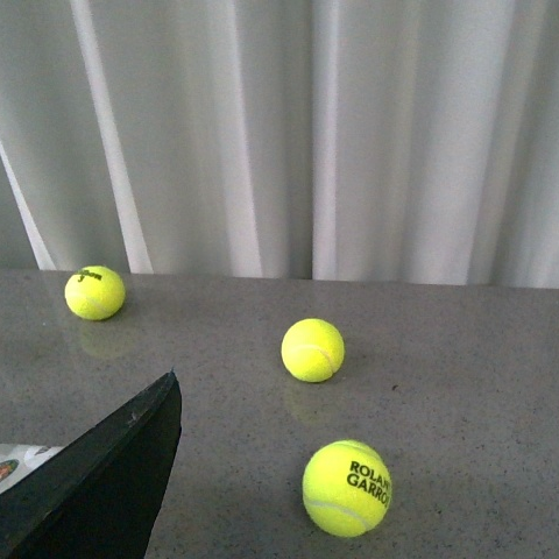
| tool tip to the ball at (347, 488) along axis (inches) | 5 |
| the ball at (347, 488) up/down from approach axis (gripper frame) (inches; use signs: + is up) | -9 |
